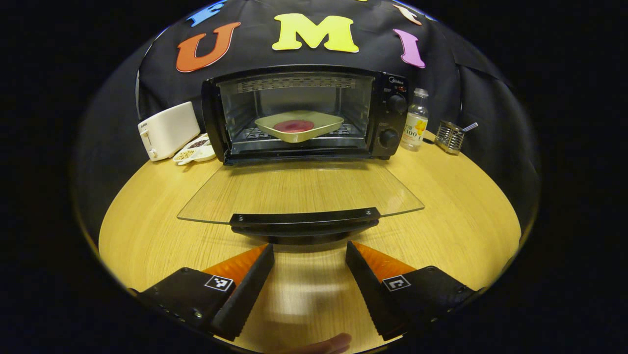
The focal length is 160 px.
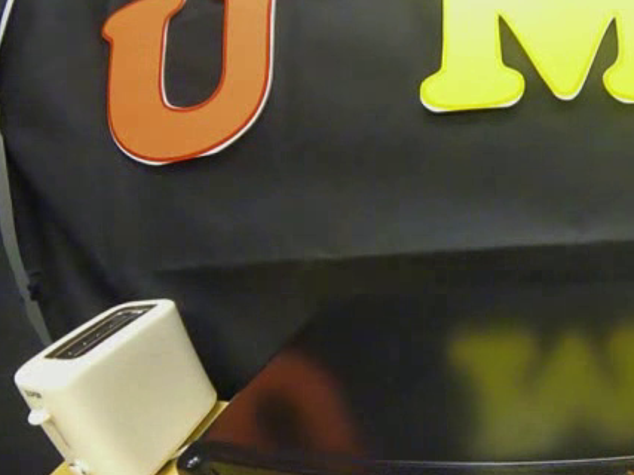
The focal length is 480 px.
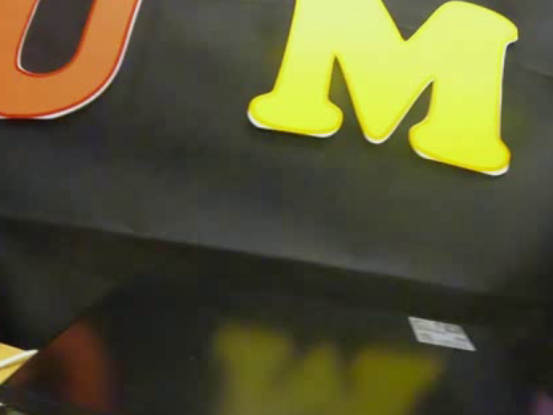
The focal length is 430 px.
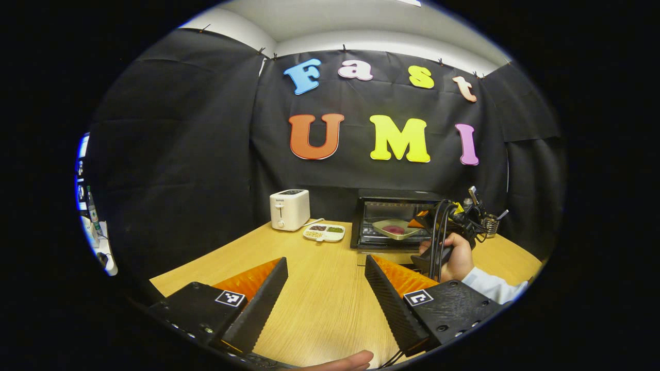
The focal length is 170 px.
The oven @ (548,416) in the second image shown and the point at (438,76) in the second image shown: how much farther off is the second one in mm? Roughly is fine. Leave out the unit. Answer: 295
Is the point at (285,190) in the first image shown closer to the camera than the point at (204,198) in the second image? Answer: yes
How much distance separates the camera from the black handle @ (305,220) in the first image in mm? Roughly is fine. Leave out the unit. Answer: 121
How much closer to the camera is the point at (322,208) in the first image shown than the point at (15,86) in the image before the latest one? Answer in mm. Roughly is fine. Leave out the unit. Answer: 269
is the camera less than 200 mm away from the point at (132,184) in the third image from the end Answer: no
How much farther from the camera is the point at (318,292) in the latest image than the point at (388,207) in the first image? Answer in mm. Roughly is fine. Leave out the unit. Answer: 83
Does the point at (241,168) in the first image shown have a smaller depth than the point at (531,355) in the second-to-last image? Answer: yes
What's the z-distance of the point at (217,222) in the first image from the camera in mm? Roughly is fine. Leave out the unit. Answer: 173
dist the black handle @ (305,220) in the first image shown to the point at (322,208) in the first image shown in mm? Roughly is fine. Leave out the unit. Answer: 78
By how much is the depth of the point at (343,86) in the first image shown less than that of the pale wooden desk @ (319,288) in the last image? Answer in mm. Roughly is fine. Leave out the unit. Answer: 62
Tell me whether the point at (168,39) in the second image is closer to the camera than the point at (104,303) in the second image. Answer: yes
